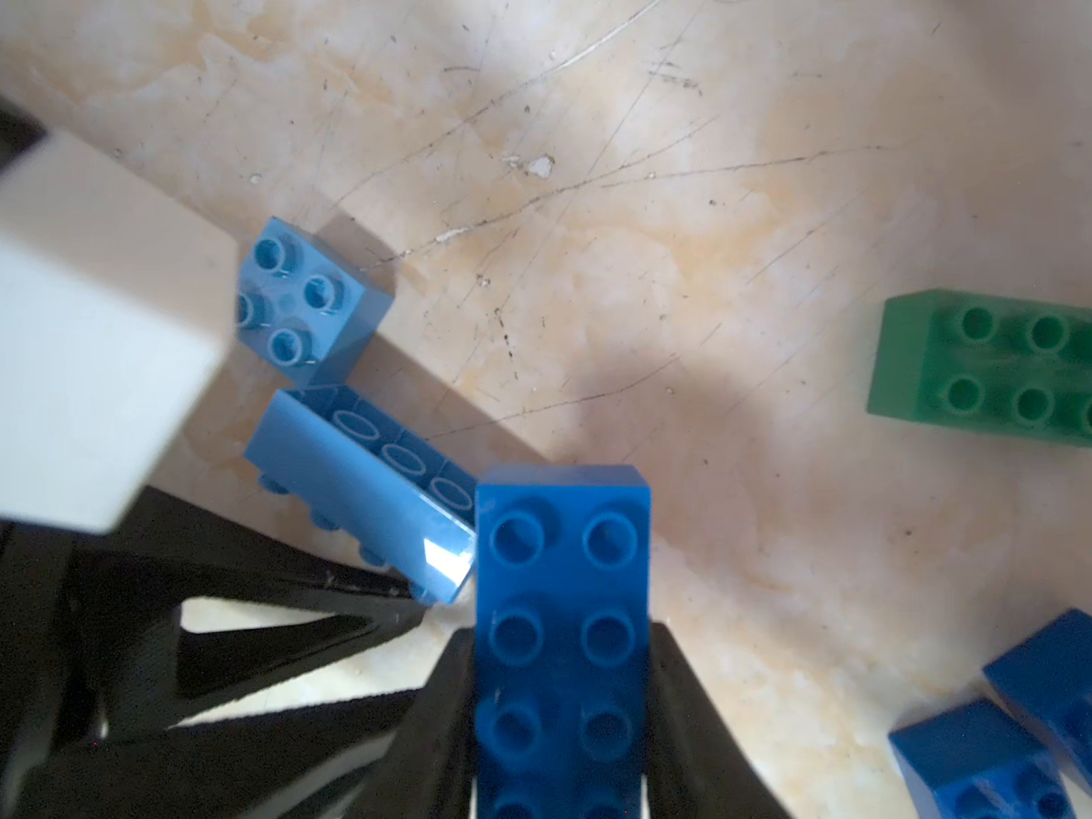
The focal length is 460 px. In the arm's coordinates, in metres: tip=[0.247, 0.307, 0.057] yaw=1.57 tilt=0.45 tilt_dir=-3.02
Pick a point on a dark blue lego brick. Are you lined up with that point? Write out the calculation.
Dark blue lego brick: pixel (562, 540)
Going straight down, the gripper lands at: (556, 665)
Error right in the picture ≈ 0.002 m
Error up in the picture ≈ 0.028 m
Picture right, in the arm's axes = (cos(yaw), sin(yaw)) = (cos(1.57), sin(1.57)) = (0.001, 1.000)
Picture up, in the arm's axes = (-sin(yaw), cos(yaw)) = (-1.000, 0.001)
Move = error right · picture right + error up · picture up = 0.002 · (0.001, 1.000) + 0.028 · (-1.000, 0.001) = (-0.028, 0.002) m
Goal = tip + move = (0.247, 0.307) + (-0.028, 0.002) = (0.219, 0.309) m
Distance to move = √((-0.028)² + 0.002²) = 0.028 m
Lined up (within 0.02 m)? 0.028 ≥ 0.02, so no
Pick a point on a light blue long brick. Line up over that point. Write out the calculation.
Light blue long brick: pixel (357, 475)
Going straight down, the gripper lands at: (556, 665)
Error right in the picture ≈ -0.050 m
Error up in the picture ≈ 0.034 m
Picture right, in the arm's axes = (cos(yaw), sin(yaw)) = (cos(1.57), sin(1.57)) = (0.001, 1.000)
Picture up, in the arm's axes = (-sin(yaw), cos(yaw)) = (-1.000, 0.001)
Move = error right · picture right + error up · picture up = -0.050 · (0.001, 1.000) + 0.034 · (-1.000, 0.001) = (-0.034, -0.050) m
Goal = tip + move = (0.247, 0.307) + (-0.034, -0.050) = (0.213, 0.257) m
Distance to move = √((-0.034)² + (-0.050)²) = 0.060 m
Lined up before the move (within 0.02 m)? 0.060 ≥ 0.02, so no
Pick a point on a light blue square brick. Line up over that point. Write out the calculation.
Light blue square brick: pixel (307, 304)
Going straight down, the gripper lands at: (556, 665)
Error right in the picture ≈ -0.068 m
Error up in the picture ≈ 0.074 m
Picture right, in the arm's axes = (cos(yaw), sin(yaw)) = (cos(1.57), sin(1.57)) = (0.001, 1.000)
Picture up, in the arm's axes = (-sin(yaw), cos(yaw)) = (-1.000, 0.001)
Move = error right · picture right + error up · picture up = -0.068 · (0.001, 1.000) + 0.074 · (-1.000, 0.001) = (-0.074, -0.068) m
Goal = tip + move = (0.247, 0.307) + (-0.074, -0.068) = (0.173, 0.239) m
Distance to move = √((-0.074)² + (-0.068)²) = 0.100 m
Lined up before the move (within 0.02 m)? 0.100 ≥ 0.02, so no
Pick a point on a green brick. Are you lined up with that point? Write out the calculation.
Green brick: pixel (1030, 376)
Going straight down, the gripper lands at: (556, 665)
Error right in the picture ≈ 0.116 m
Error up in the picture ≈ 0.057 m
Picture right, in the arm's axes = (cos(yaw), sin(yaw)) = (cos(1.57), sin(1.57)) = (0.001, 1.000)
Picture up, in the arm's axes = (-sin(yaw), cos(yaw)) = (-1.000, 0.001)
Move = error right · picture right + error up · picture up = 0.116 · (0.001, 1.000) + 0.057 · (-1.000, 0.001) = (-0.057, 0.116) m
Goal = tip + move = (0.247, 0.307) + (-0.057, 0.116) = (0.190, 0.423) m
Distance to move = √((-0.057)² + 0.116²) = 0.129 m
Lined up (within 0.02 m)? 0.129 ≥ 0.02, so no
